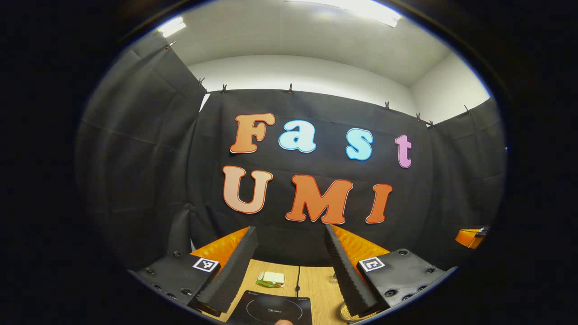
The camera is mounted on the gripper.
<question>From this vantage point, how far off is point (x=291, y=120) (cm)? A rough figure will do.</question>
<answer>90</answer>
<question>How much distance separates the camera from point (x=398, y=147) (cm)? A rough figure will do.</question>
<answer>77</answer>
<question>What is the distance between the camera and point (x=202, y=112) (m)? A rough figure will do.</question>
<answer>0.91</answer>
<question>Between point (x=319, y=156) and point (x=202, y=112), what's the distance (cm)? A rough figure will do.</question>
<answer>94</answer>
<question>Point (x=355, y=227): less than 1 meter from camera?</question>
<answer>yep</answer>
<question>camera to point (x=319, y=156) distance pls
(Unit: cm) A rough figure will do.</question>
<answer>86</answer>
